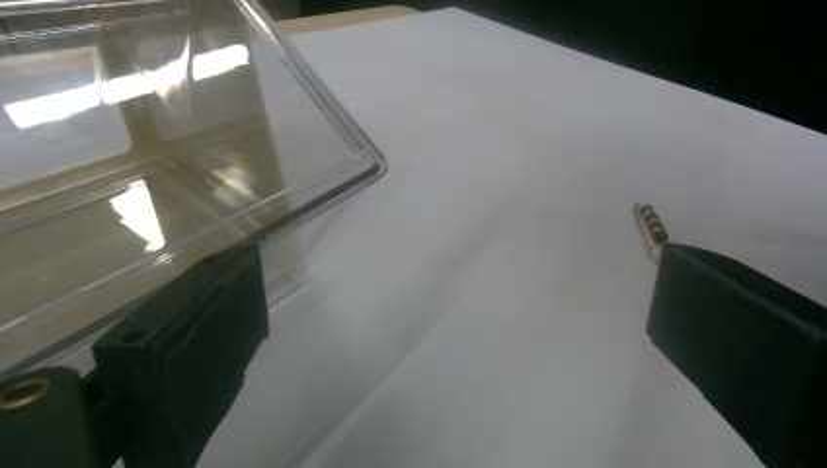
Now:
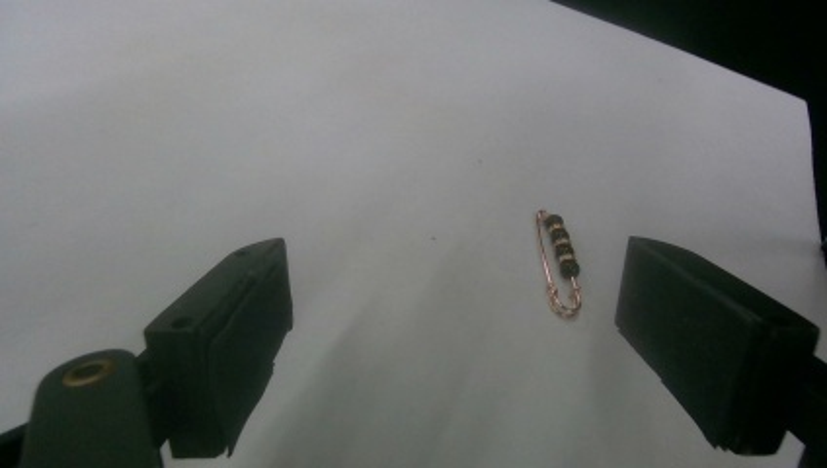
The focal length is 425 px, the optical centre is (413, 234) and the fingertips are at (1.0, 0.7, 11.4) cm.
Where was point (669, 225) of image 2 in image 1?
[735, 224]
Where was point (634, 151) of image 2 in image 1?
[705, 173]
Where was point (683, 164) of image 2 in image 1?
[745, 185]
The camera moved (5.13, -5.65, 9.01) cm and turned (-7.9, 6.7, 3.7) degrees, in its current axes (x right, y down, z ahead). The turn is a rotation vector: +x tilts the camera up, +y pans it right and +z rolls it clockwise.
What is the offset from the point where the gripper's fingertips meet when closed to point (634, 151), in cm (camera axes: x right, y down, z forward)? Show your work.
Same point in image 1: (705, 173)
Lens distortion: small
Without the rotation = (705, 173) rotated by (7.9, -6.7, -3.7) degrees = (639, 101)
Parallax in y = 101 - 151 = -50 px
Pixels from centre = 101 - 234 = -133 px
Depth = (focal length × move down - pixels from centre × move ahead) / parallax = (425 × (-5.65) - (-133) × 9.01) / (-50) = (-2401.25 - (-1198.33)) / (-50) = -1202.92 / (-50) = 24.1 cm
Right of the camera = (x - centre x) × depth / focal length = (634 - 413) × 24.1 / 425 = 12.5 cm
Down from the camera = (y - centre y) × depth / focal length = (151 - 234) × 24.1 / 425 = -4.7 cm
From the fingertips = (right, down, depth) - fingertips = (12.5, -4.7, 24.1) - (1.0, 0.7, 11.4) = (11.5, -5.4, 12.7) cm
Would the fingertips close on that exact spot? no
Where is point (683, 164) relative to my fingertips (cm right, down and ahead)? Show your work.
Same point in image 1: (745, 185)
Lens distortion: small
Without the rotation = (745, 185) rotated by (7.9, -6.7, -3.7) degrees = (674, 112)
Parallax in y = 112 - 164 = -52 px
Pixels from centre = 112 - 234 = -122 px
Depth = (focal length × move down - pixels from centre × move ahead) / parallax = (425 × (-5.65) - (-122) × 9.01) / (-52) = (-2401.25 - (-1099.22)) / (-52) = -1302.03 / (-52) = 25.0 cm
Right of the camera = (x - centre x) × depth / focal length = (683 - 413) × 25.0 / 425 = 15.9 cm
Down from the camera = (y - centre y) × depth / focal length = (164 - 234) × 25.0 / 425 = -4.1 cm
From the fingertips = (right, down, depth) - fingertips = (15.9, -4.1, 25.0) - (1.0, 0.7, 11.4) = (14.9, -4.8, 13.6) cm
Would the fingertips close on that exact spot? no
